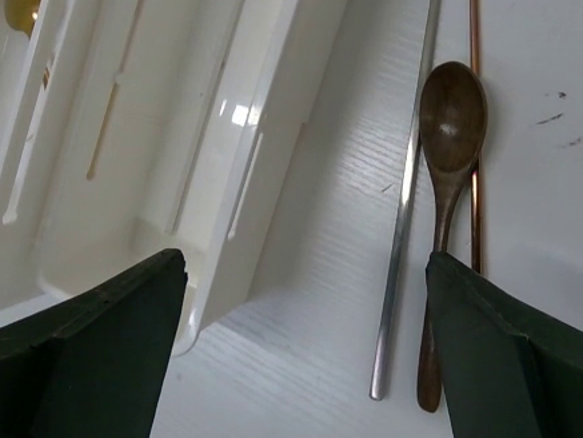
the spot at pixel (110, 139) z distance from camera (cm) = 26.8
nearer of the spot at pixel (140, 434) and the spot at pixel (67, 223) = spot at pixel (140, 434)
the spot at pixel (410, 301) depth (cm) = 25.2
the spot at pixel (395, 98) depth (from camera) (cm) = 25.1
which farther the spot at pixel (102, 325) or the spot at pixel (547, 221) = spot at pixel (547, 221)
